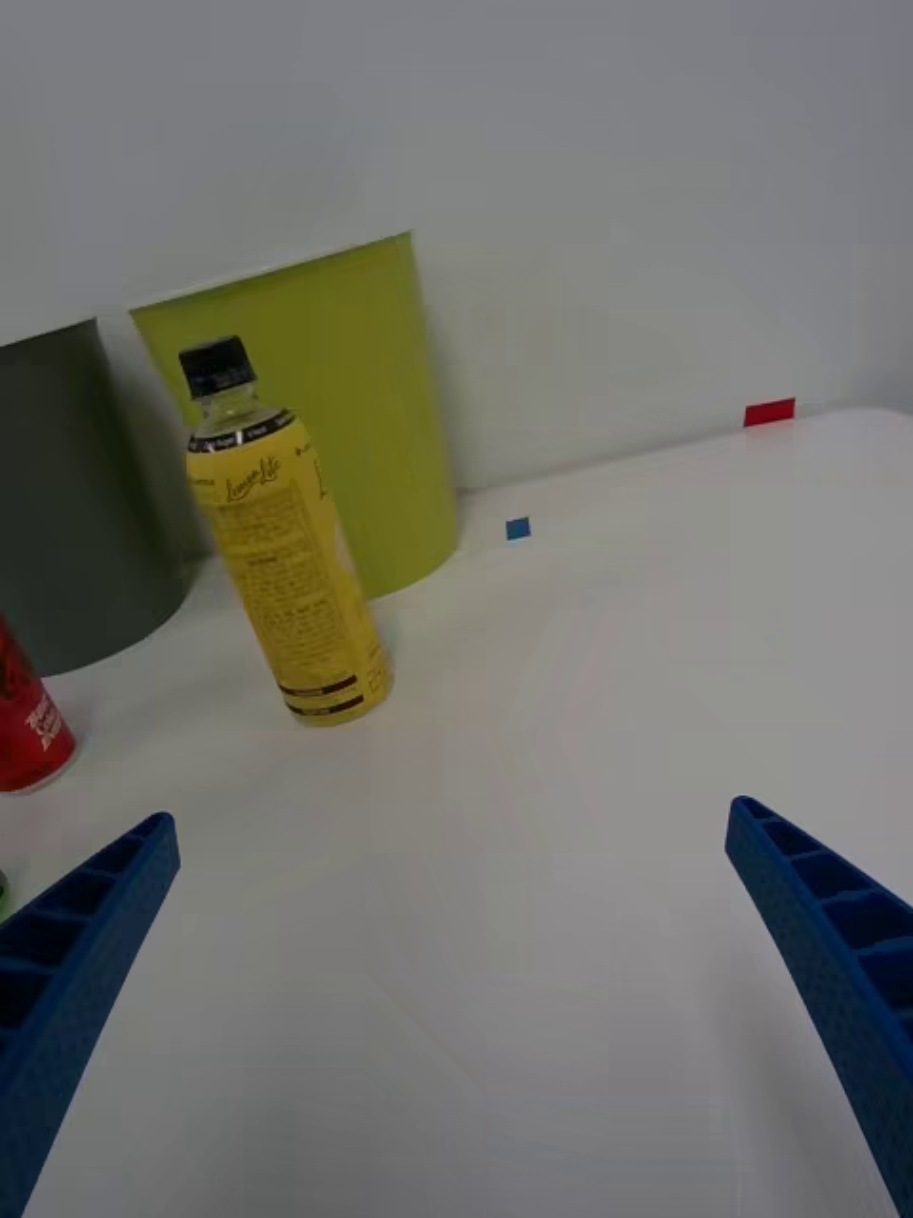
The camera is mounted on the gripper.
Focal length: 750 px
- Tell me how wide the taller yellow bottle at pixel (265, 491) is.
- approximately 2.3 inches
- Actual length of the taller yellow bottle at pixel (265, 491), please.
- approximately 8.0 inches
- What is the distance between the camera and the taller yellow bottle at pixel (265, 491)?
- approximately 13.8 inches
